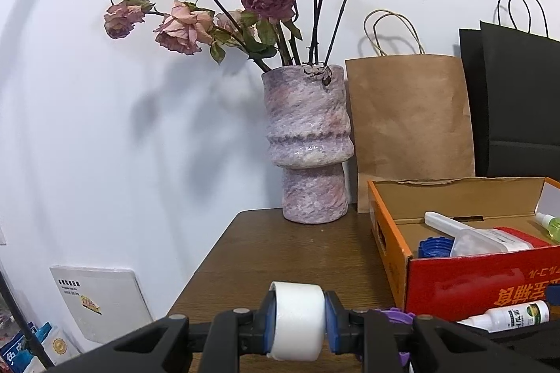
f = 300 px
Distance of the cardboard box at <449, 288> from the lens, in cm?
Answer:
~21.2 centimetres
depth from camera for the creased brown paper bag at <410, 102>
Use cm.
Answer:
~42.9 centimetres
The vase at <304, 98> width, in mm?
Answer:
~125 millimetres
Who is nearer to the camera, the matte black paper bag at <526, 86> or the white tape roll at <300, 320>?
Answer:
the white tape roll
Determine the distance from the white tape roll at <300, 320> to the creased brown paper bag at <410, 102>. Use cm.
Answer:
~43.0 centimetres
